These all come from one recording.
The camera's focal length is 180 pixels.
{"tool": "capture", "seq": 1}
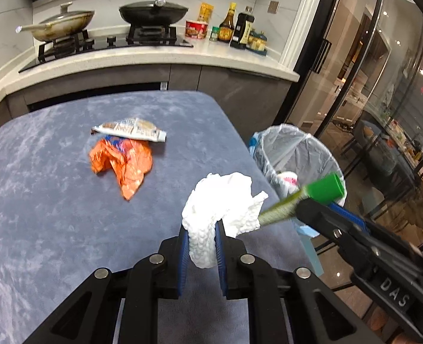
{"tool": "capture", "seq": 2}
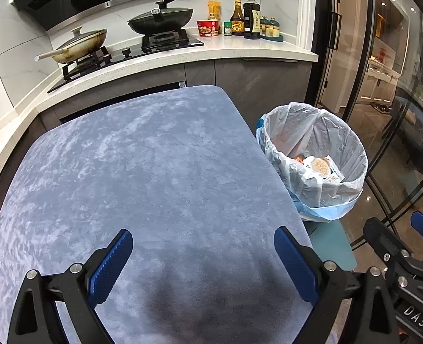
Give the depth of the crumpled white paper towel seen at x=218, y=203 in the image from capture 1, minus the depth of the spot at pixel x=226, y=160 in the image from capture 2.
-16.6cm
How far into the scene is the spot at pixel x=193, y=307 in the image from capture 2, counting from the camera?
roughly 15.3cm
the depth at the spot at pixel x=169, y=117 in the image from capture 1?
roughly 36.1cm
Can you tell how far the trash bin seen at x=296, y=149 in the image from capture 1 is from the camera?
roughly 47.4cm
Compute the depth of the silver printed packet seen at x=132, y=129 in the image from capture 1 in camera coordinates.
roughly 25.5cm
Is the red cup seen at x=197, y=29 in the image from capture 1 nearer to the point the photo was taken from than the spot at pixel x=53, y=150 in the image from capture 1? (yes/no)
no
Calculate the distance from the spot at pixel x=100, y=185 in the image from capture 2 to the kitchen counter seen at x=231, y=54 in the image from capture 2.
roughly 63.1cm
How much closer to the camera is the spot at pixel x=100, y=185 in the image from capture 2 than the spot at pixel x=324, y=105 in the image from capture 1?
187.2cm
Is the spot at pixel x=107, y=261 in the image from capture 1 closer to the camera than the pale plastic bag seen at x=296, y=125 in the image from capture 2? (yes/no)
yes
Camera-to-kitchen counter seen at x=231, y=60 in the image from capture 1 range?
roughly 61.1cm
